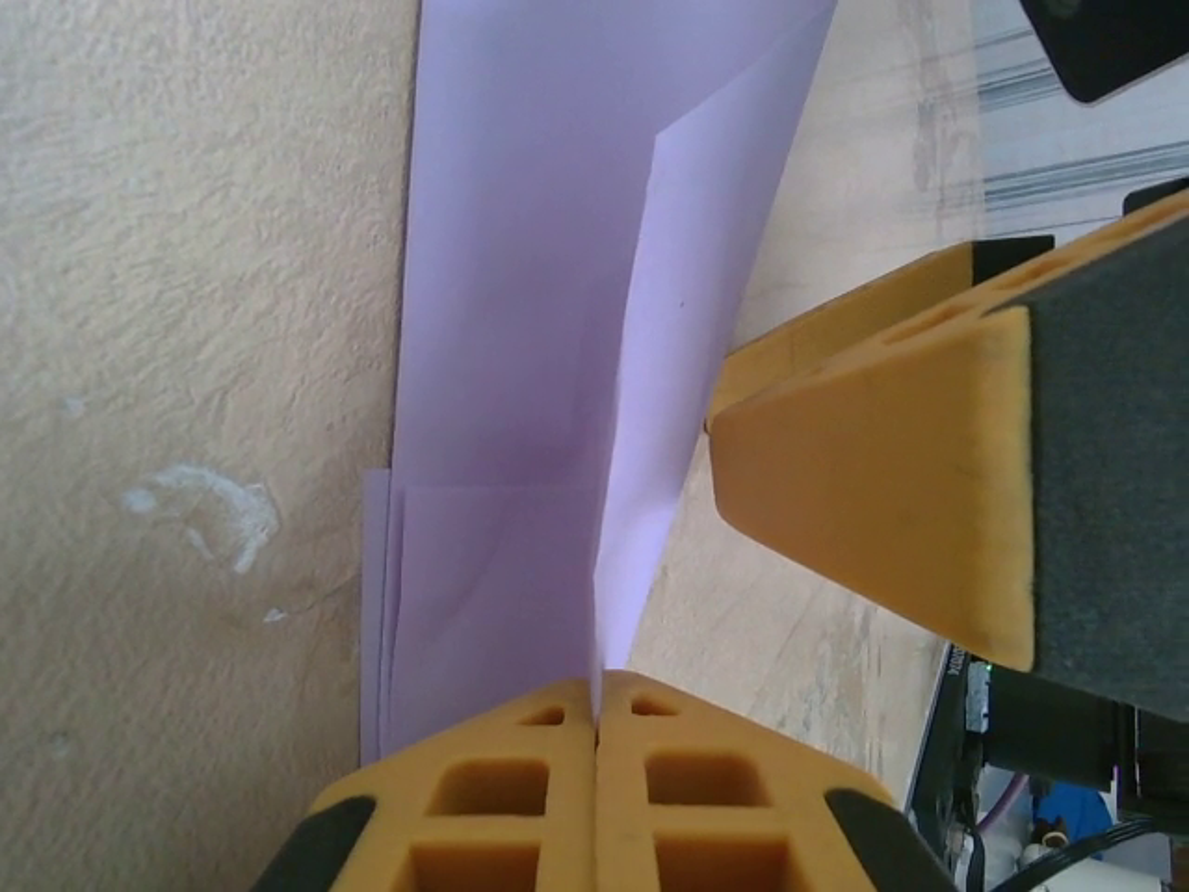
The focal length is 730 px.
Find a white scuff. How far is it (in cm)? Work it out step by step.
Location: (229, 519)
Endpoints: (155, 474), (267, 540)
Apparent span = sqrt((267 - 155)^2 + (540 - 474)^2) = 130 px
True span ≈ 1.3 cm
Depth = focal length * true span / apparent span = 730 * 1.3 / 130 = 7.3 cm
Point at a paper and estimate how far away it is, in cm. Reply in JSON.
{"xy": [601, 144], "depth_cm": 12.5}
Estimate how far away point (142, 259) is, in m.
0.066
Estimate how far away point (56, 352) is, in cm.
6.1
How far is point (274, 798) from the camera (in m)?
0.076
